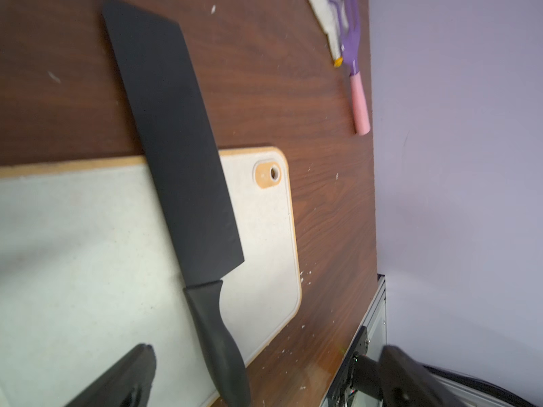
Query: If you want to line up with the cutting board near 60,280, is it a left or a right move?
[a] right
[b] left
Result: [b] left
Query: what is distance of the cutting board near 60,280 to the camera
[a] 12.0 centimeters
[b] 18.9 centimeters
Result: [a] 12.0 centimeters
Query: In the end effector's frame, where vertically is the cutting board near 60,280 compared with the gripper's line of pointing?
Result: 0.7 centimeters up
